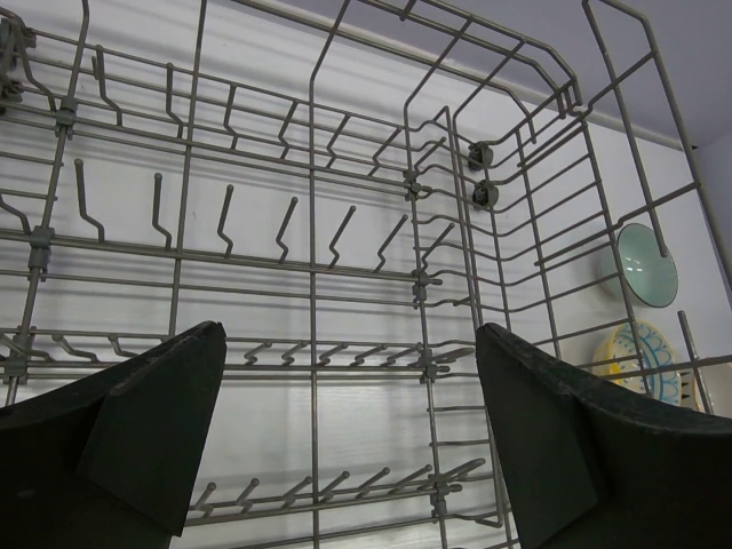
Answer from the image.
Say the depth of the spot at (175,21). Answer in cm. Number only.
43.0
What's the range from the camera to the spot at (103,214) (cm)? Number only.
35.2
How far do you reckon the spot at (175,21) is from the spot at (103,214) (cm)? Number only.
21.5
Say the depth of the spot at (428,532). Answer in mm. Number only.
392
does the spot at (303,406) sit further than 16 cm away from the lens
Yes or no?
Yes
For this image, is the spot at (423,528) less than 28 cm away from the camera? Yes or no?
No
